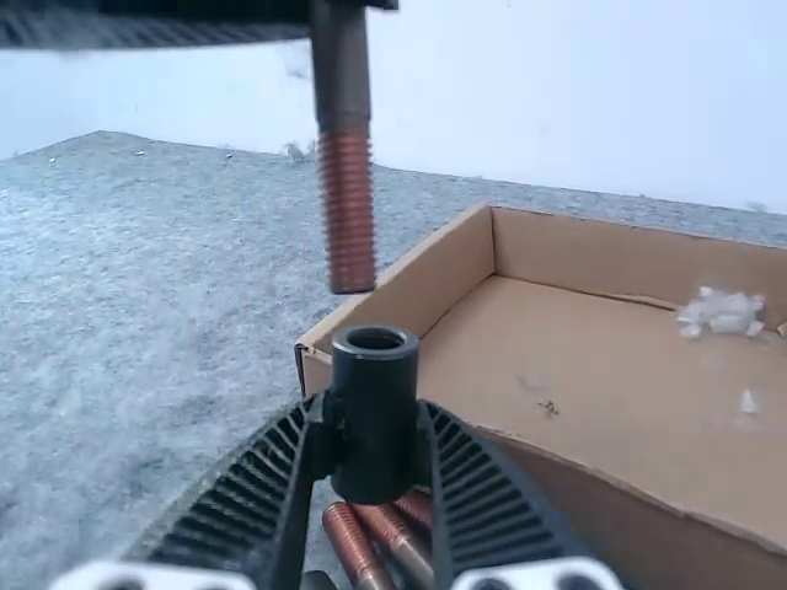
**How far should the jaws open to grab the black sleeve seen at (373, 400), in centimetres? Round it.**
2 centimeters

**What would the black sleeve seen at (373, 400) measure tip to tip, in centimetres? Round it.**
4 centimeters

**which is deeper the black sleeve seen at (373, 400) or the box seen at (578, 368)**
the box

